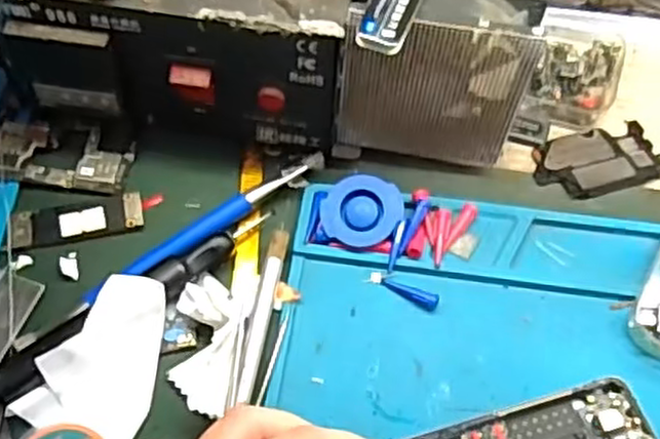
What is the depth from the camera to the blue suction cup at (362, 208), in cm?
35.1
